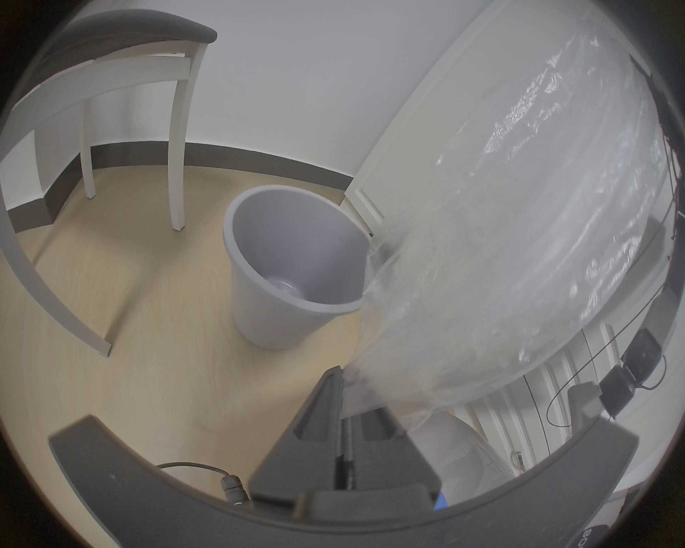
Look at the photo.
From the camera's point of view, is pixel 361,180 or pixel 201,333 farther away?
Pixel 361,180
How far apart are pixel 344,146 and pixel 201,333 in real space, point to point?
About 90.5 centimeters
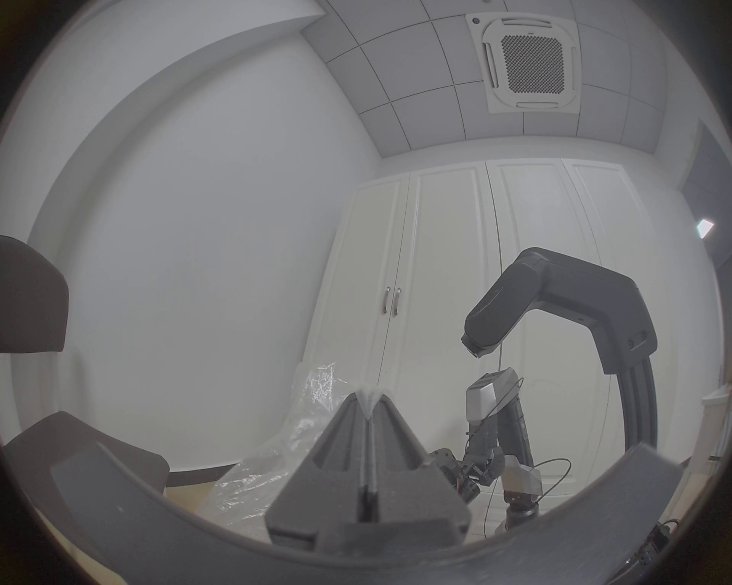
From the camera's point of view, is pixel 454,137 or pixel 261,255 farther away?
Pixel 454,137
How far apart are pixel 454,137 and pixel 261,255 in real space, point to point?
About 201.1 centimeters
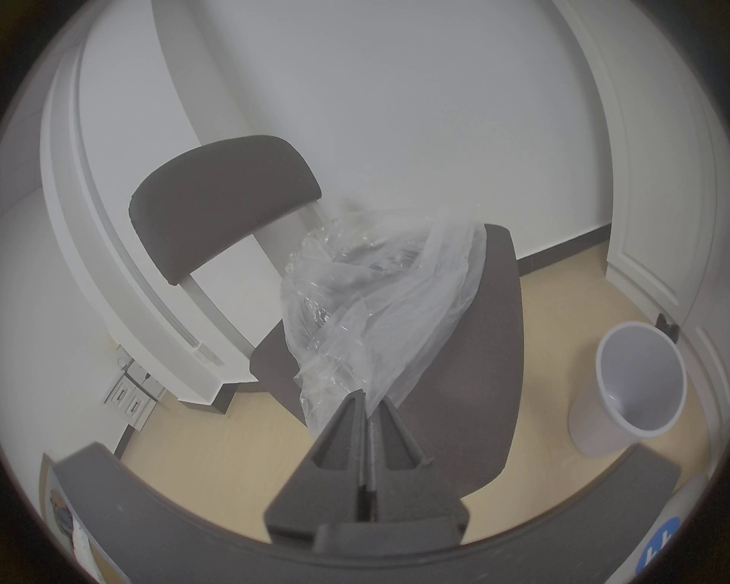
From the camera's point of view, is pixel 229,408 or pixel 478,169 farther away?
Pixel 229,408
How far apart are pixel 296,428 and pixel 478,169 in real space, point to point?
About 110.9 centimeters
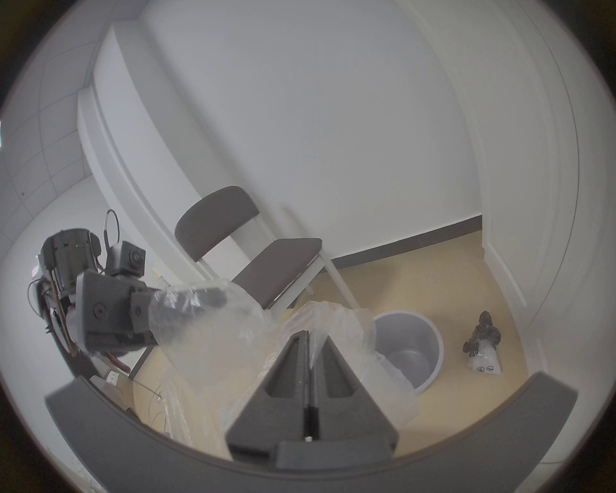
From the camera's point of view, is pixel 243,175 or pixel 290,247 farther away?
Pixel 243,175
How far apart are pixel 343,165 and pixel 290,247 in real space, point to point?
About 44.4 centimeters
